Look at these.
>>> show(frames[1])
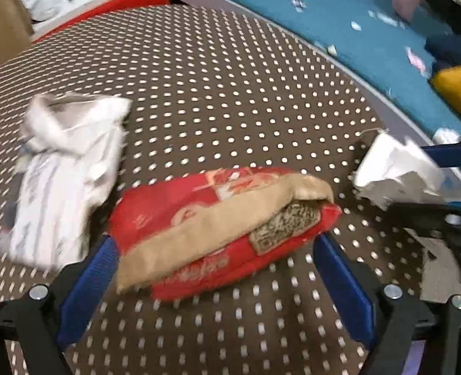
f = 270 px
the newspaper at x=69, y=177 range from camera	14.7 centimeters.
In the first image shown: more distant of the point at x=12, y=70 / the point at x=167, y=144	The point at x=12, y=70.
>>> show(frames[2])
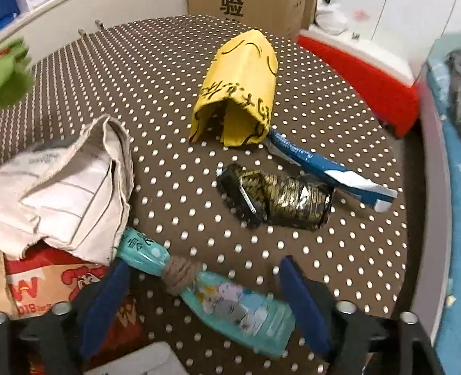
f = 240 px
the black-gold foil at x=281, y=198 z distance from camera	13.3 centimeters.
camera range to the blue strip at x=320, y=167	13.9 centimeters.
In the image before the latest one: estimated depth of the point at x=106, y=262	9.5 centimeters.
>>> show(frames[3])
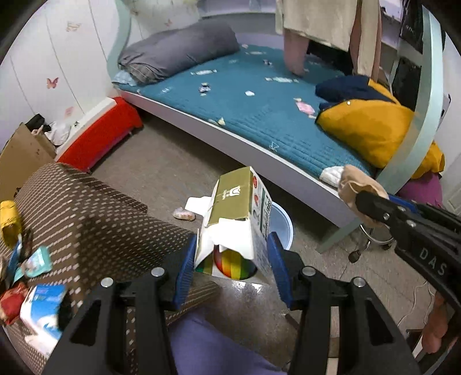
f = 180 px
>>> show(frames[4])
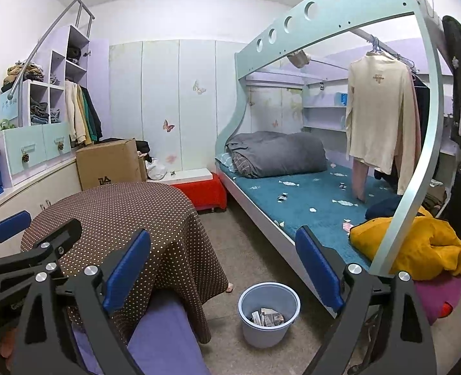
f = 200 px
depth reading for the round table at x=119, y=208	52.1 centimeters.
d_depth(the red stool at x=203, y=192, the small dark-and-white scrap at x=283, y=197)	60.7 centimeters.
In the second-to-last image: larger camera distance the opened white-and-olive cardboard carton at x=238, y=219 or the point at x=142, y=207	The point at x=142, y=207.
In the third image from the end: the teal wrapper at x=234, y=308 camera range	10.9 centimeters.
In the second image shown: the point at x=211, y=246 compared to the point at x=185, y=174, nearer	The point at x=211, y=246.
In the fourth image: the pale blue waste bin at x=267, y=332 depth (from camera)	57.2 centimeters.
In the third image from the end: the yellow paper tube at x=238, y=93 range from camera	13.2 centimeters.
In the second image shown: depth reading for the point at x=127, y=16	62.9 centimeters.
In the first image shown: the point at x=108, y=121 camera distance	17.8 centimeters.
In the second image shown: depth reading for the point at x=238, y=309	10.9 centimeters.
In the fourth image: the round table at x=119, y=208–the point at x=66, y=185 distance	87.7 centimeters.
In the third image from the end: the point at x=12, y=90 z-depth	9.2 centimeters.
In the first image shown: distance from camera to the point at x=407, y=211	13.6 centimeters.
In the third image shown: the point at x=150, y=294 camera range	5.9 centimeters.
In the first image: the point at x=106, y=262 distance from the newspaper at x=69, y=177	8.2 centimeters.
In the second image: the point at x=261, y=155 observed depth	17.6 centimeters.
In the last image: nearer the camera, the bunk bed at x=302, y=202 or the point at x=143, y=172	The bunk bed at x=302, y=202.
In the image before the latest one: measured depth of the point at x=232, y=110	63.5 centimeters.
